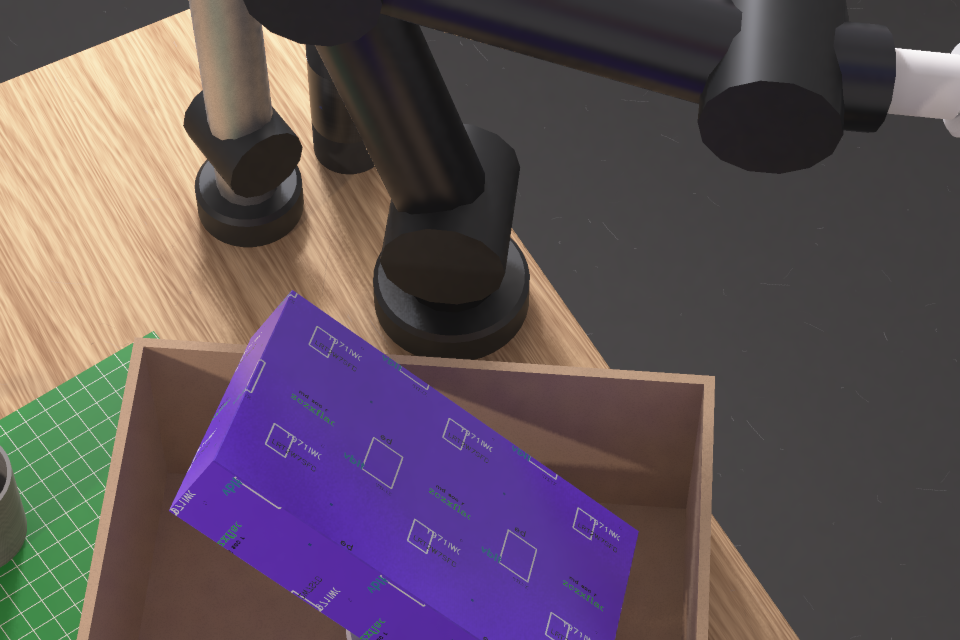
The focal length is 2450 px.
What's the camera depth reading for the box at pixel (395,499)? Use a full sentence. The box at pixel (395,499) sits 1.54 m from the camera.
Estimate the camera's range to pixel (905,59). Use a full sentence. Pixel (905,59) appears at a camera distance of 1.59 m.
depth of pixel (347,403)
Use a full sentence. The distance from the camera to pixel (347,403) is 1.57 m.
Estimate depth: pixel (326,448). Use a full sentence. From the viewpoint of this photo, pixel (326,448) is 1.53 m away.
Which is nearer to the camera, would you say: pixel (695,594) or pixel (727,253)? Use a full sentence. Of pixel (695,594) and pixel (727,253), nearest the camera position is pixel (695,594).
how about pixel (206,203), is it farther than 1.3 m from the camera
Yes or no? Yes.
